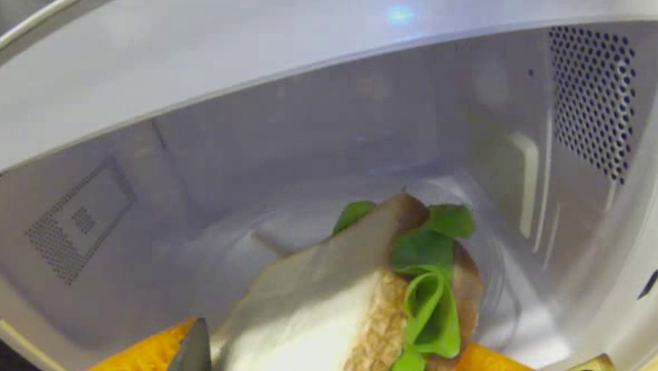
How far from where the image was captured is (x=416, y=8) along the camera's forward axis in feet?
0.226

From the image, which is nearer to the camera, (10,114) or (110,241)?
(10,114)

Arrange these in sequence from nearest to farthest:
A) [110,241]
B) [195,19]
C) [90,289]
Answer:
[195,19] → [90,289] → [110,241]

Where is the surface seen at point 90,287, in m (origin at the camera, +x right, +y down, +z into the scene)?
(-0.173, 0.087, 0.215)

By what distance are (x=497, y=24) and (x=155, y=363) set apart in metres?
0.154

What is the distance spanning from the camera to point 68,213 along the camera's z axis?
21.9cm

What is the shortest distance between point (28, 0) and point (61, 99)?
2.399 feet

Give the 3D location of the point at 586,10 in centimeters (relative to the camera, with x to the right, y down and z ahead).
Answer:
(6.8, -5.1, 6.5)

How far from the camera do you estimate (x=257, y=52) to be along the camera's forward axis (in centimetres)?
7.2

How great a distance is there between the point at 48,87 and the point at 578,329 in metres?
0.272

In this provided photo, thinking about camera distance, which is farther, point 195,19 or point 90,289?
point 90,289

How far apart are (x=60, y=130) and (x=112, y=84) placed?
0.91 inches

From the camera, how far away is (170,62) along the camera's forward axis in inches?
2.82

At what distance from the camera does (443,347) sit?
0.290 feet

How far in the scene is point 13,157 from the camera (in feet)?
0.258

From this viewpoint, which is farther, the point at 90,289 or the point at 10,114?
the point at 90,289

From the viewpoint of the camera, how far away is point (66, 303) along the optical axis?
0.602ft

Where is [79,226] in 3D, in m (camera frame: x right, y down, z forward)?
(-0.188, 0.036, 0.227)

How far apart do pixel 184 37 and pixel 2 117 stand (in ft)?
0.213

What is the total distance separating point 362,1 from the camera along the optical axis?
0.068 metres

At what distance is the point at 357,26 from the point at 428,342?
9.3 centimetres

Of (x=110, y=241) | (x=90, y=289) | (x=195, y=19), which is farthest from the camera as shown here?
(x=110, y=241)

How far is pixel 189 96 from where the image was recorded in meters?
0.076
